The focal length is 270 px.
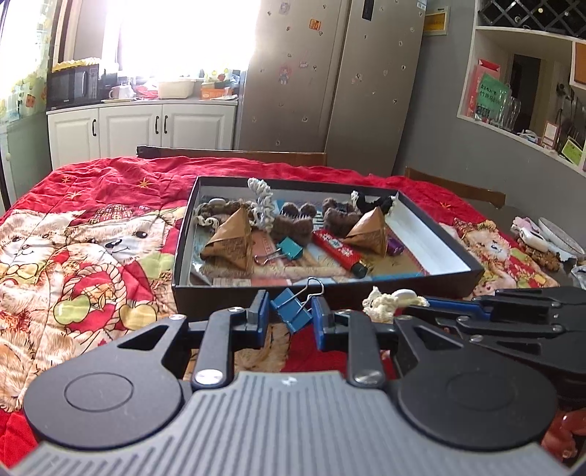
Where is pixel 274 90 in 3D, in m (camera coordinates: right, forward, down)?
(-0.073, 1.169, -0.676)

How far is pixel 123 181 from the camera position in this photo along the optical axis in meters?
0.380

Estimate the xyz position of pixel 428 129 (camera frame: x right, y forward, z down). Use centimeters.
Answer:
(75.9, 128.1, -56.4)

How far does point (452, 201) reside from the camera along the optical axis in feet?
1.806

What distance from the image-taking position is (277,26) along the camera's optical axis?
0.993 m

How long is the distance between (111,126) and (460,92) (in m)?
1.989

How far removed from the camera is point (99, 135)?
4.404 ft

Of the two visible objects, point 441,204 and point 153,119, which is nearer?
point 441,204

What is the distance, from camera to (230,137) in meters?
1.574

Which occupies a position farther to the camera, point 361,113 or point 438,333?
point 361,113

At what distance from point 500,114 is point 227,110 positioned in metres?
1.478

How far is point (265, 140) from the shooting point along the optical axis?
129.4 cm

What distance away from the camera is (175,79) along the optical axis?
138.5cm

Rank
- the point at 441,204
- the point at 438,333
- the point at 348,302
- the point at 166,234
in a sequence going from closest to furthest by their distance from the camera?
the point at 438,333 < the point at 348,302 < the point at 166,234 < the point at 441,204

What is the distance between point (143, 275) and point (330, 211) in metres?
0.217

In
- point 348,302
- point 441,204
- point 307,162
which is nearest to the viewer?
point 348,302

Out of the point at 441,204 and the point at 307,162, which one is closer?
the point at 441,204

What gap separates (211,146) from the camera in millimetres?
1578

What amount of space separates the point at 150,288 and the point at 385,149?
1.491 meters

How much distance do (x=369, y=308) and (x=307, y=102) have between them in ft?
4.153

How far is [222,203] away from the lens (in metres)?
0.330

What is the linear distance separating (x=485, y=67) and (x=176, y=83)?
1736mm

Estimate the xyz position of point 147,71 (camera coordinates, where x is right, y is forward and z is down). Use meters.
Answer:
(-1.070, 1.571, -1.202)
